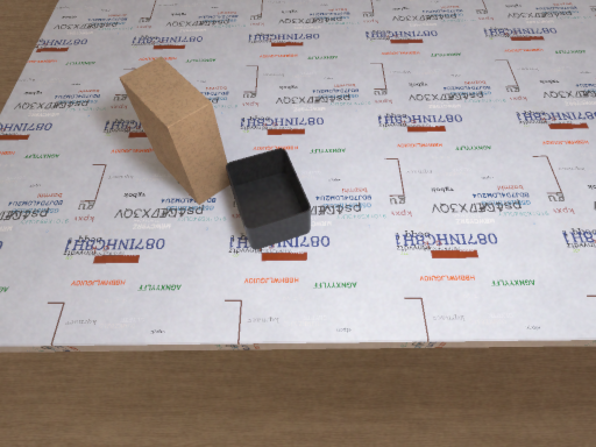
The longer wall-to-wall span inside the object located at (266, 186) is 105 millimeters.
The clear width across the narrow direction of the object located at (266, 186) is 80 millimeters.
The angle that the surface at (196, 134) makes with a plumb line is 0 deg.
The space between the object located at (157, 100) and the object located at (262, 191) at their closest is 6 millimeters.
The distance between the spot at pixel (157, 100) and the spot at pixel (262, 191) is 183 millimeters.
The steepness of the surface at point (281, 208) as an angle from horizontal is 0 deg.
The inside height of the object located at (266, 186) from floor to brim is 50 millimeters.
